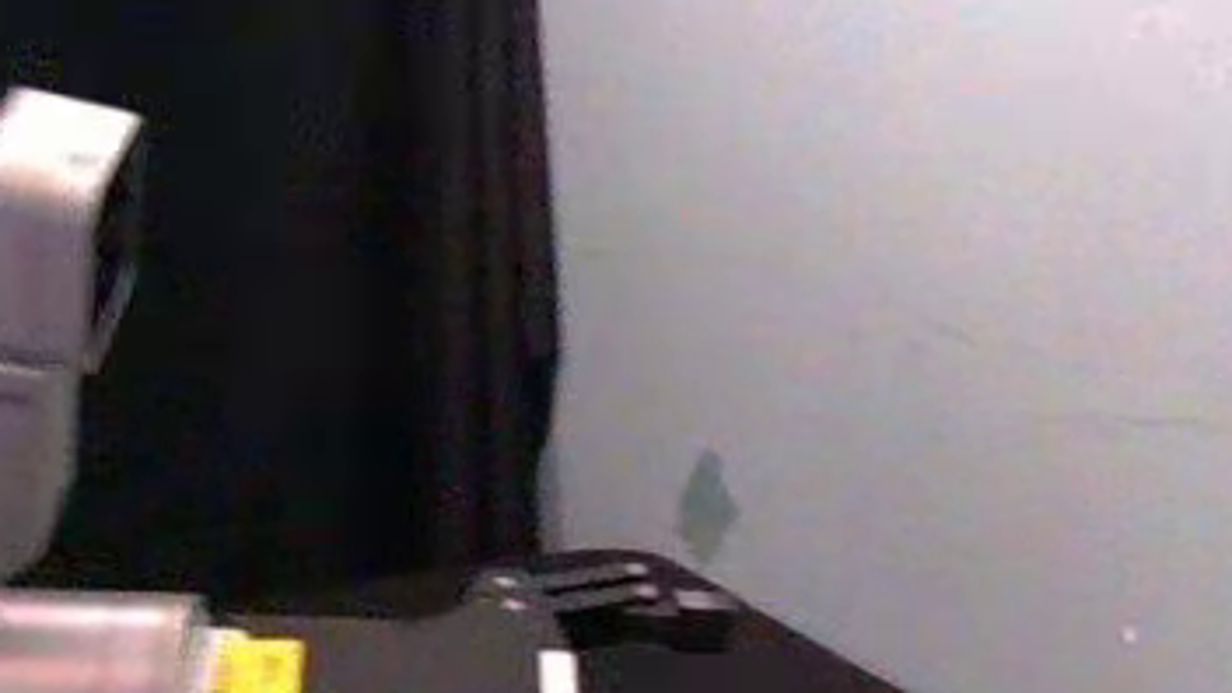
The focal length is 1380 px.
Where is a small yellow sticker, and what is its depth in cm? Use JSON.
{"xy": [257, 666], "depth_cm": 35.7}
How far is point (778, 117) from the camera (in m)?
0.731
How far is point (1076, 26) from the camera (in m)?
0.553
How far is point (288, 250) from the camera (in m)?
0.921
